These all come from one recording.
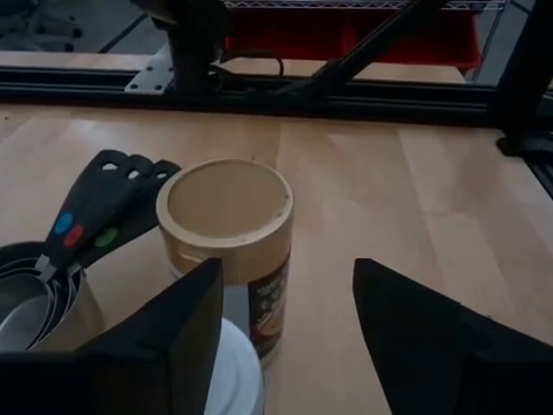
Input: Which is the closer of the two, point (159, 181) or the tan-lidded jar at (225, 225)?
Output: tan-lidded jar at (225, 225)
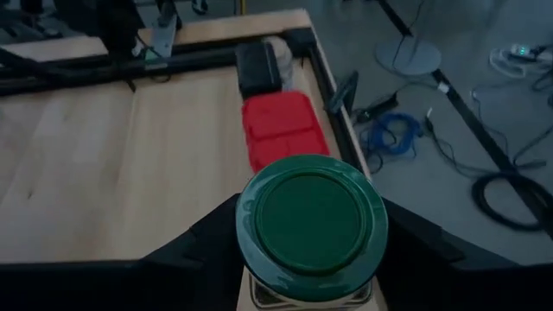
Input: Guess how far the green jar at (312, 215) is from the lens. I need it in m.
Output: 0.077
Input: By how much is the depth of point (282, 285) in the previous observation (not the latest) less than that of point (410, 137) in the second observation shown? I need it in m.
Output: 1.199
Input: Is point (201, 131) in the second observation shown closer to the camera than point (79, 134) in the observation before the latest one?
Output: yes
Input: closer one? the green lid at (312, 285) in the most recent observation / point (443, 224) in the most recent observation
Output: green lid at (312, 285) in the most recent observation
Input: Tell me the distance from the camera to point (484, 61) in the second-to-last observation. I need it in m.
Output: 1.835
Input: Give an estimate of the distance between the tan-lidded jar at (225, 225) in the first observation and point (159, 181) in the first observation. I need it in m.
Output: 0.078
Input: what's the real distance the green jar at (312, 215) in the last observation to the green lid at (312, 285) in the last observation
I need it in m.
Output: 0.018
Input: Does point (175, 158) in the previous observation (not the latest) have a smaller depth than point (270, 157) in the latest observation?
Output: no
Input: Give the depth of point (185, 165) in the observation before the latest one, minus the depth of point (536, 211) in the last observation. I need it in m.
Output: -0.786
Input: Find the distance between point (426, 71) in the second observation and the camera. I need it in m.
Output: 1.640
